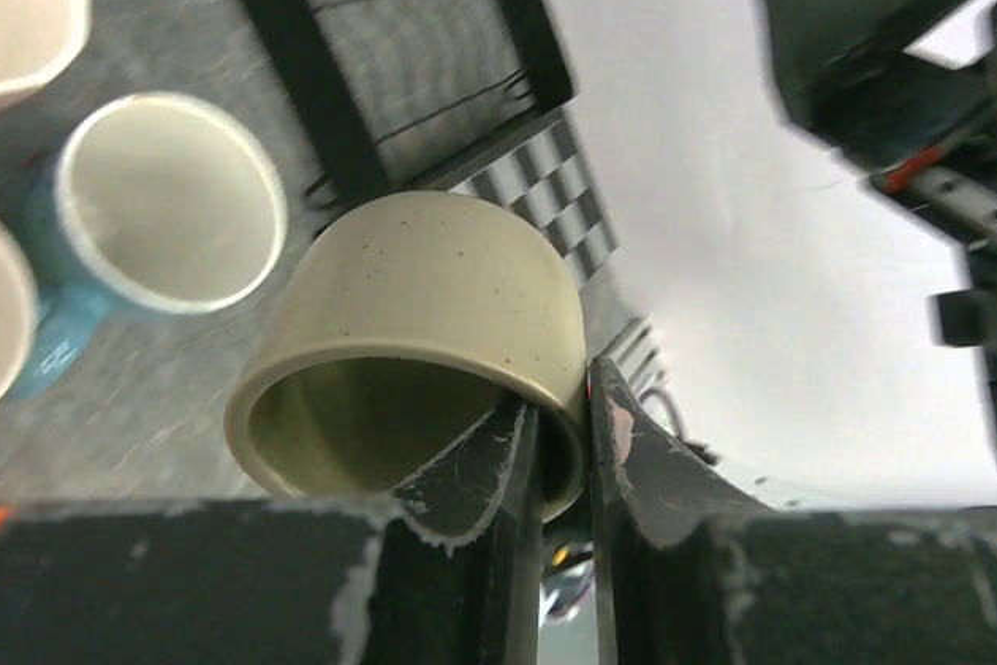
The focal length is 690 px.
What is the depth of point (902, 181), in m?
0.226
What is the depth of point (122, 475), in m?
0.312
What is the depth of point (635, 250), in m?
0.804
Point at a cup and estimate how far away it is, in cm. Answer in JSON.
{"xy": [143, 212], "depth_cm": 30.6}
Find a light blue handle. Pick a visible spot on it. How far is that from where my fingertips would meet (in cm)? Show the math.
Where the fingertips would meet: pixel (566, 373), depth: about 14.9 cm
Light blue handle: pixel (73, 307), depth: about 22.9 cm
Ahead = object depth - fingertip depth = 22.9 - 14.9 = 8.0 cm
Right of the fingertips: about -16.8 cm
Down from the fingertips: about -1.2 cm
Distance = sqrt(ahead^2 + right^2 + down^2) = sqrt(8.0^2 + (-16.8)^2 + (-1.2)^2) = 18.6 cm
